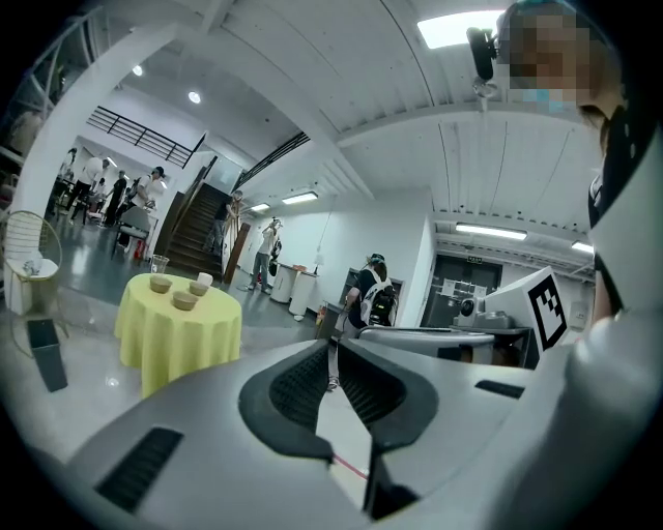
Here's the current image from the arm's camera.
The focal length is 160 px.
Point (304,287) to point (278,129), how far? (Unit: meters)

~6.07 m

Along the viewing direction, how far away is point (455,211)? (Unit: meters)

~2.38 m

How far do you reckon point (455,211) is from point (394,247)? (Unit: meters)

~1.54 m

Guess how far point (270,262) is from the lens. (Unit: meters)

~3.21 m

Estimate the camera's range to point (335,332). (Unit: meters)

~2.40 m

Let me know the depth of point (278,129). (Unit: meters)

~4.65 m

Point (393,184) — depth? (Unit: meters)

~2.40 m

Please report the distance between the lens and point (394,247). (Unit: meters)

~2.26 m

